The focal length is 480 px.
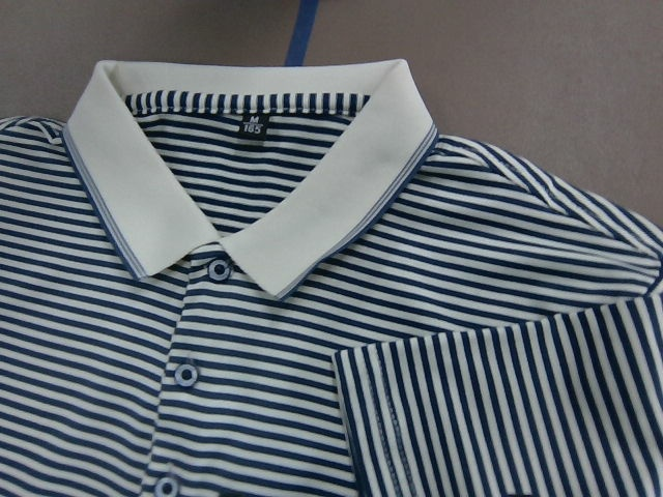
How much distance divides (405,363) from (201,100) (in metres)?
0.165

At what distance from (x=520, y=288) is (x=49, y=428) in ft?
0.734

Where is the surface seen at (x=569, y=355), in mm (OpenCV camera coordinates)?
(99, 46, 201)

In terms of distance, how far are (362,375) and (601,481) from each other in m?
0.103

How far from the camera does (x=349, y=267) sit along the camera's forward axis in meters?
0.224

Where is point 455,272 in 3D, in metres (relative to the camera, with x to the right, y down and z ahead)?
(0.056, 0.012, 0.218)

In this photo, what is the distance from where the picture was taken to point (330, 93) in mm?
237

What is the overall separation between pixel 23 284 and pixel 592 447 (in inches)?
10.68

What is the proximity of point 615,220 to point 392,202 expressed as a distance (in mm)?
100

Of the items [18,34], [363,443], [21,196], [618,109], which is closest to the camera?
[363,443]

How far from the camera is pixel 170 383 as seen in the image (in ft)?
0.712

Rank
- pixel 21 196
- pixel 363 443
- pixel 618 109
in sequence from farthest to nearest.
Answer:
pixel 21 196 > pixel 618 109 > pixel 363 443

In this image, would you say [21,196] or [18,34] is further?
[18,34]

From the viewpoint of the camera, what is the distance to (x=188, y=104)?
0.808 ft

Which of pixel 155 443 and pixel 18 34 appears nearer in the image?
pixel 155 443

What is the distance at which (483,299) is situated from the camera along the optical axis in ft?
0.704

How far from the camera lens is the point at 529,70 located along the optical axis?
24.0 centimetres

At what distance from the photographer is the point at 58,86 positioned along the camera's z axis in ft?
0.878

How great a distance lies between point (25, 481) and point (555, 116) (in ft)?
0.983

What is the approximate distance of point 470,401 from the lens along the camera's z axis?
0.669 ft

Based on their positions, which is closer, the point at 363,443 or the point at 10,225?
the point at 363,443

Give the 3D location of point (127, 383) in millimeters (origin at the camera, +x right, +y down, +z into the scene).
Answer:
(-95, 63, 222)

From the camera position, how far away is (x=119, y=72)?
25.0 centimetres
